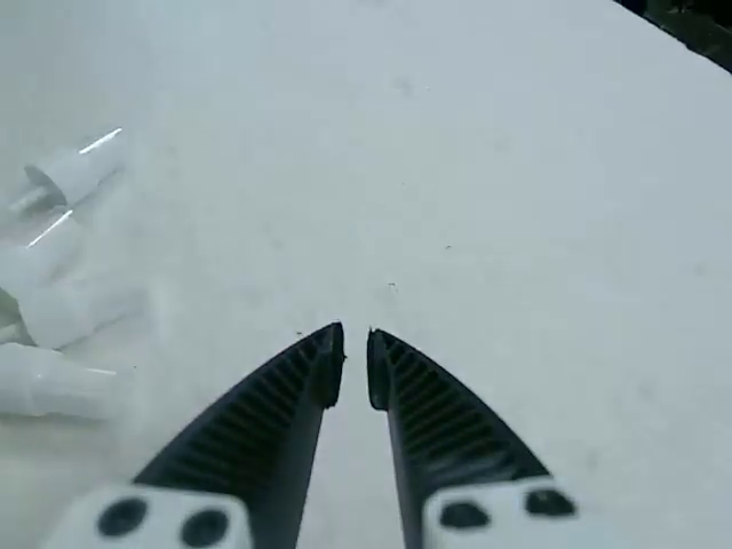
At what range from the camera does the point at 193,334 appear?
8.19 inches

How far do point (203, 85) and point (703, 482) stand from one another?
0.309 metres

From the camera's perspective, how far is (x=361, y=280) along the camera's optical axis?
0.234 m

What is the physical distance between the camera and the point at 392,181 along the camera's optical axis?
0.273 metres

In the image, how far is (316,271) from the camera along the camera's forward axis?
0.233 meters

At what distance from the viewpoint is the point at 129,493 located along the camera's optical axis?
0.251 ft

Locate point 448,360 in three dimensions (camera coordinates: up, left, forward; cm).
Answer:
(-3.6, -3.0, 21.7)

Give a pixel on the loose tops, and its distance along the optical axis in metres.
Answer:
(69, 176), 0.240 metres

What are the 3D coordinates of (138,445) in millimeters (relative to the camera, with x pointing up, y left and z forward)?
(-60, 84, 182)

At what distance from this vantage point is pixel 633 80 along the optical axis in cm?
36.0

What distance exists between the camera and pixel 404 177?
0.275 meters

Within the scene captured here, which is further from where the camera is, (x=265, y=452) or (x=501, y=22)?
(x=501, y=22)

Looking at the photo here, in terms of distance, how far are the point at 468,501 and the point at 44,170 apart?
0.241 metres

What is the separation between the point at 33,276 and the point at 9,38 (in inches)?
7.37

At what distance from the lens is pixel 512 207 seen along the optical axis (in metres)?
0.273

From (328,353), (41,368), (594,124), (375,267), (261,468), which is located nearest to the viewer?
(261,468)

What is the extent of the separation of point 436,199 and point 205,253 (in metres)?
0.118

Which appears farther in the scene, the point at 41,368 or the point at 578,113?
the point at 578,113
